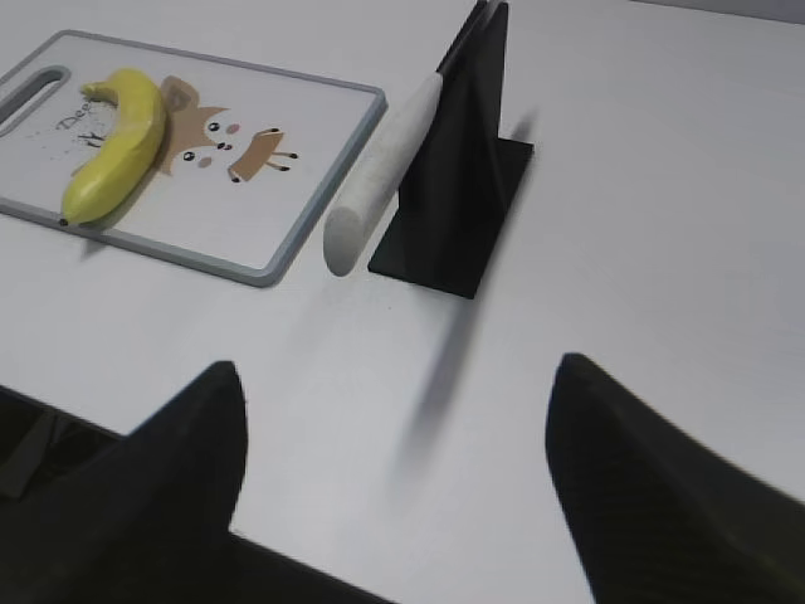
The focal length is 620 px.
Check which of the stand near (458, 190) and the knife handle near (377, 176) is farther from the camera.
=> The stand
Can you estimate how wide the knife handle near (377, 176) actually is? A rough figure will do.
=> Roughly 22 mm
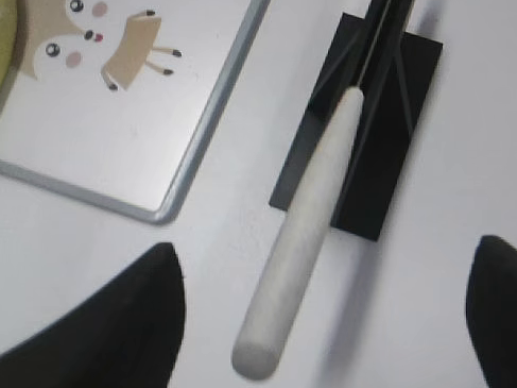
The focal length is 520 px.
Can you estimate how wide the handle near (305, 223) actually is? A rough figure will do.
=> Roughly 18 mm
